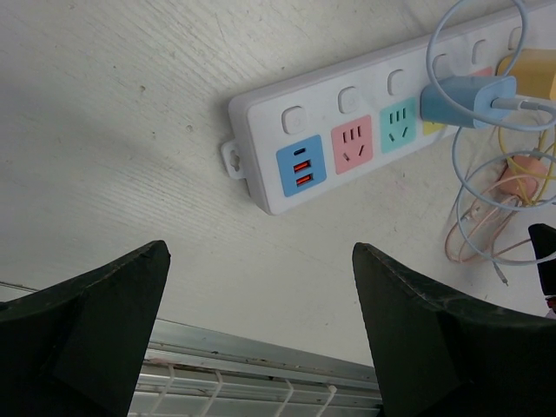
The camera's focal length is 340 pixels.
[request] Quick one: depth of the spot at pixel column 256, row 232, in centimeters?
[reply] 26.6 cm or so.
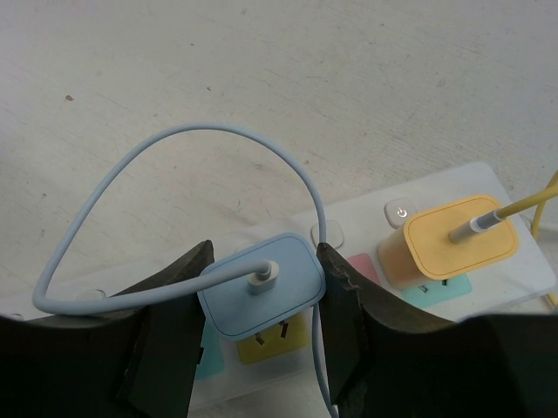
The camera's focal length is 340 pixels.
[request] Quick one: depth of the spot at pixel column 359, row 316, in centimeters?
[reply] 7.7 cm or so.
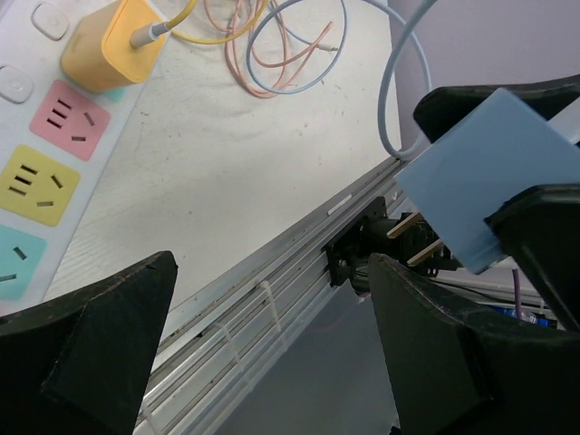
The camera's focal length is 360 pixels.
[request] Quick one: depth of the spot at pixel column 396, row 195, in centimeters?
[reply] 70.1 cm or so.
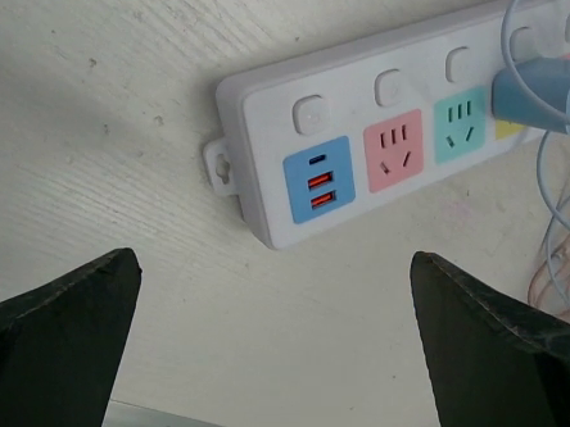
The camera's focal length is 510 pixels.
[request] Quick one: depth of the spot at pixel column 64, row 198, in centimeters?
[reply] 21.0 cm or so.
